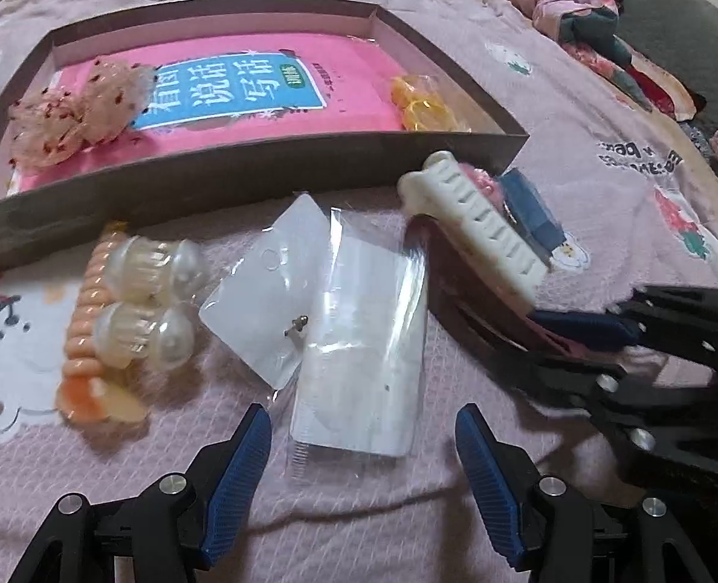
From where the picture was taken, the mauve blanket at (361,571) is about 95 millimetres away.
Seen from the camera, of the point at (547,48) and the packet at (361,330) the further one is the point at (547,48).
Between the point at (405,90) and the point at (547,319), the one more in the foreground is the point at (547,319).
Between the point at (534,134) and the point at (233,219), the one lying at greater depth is the point at (534,134).
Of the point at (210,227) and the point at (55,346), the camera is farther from the point at (210,227).
